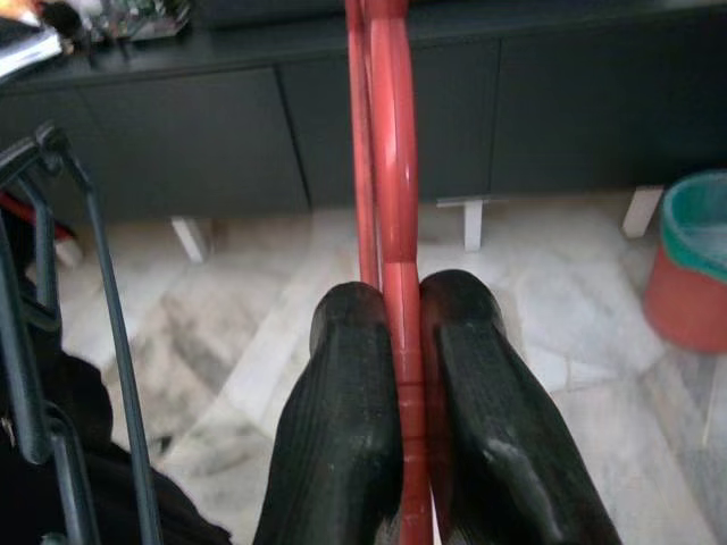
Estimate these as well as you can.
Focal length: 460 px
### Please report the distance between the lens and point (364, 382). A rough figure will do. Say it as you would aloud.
sixty-two millimetres

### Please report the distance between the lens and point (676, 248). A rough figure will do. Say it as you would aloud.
seven hundred seventy-six millimetres

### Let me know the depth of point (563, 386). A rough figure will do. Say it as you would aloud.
eight hundred seventy-three millimetres

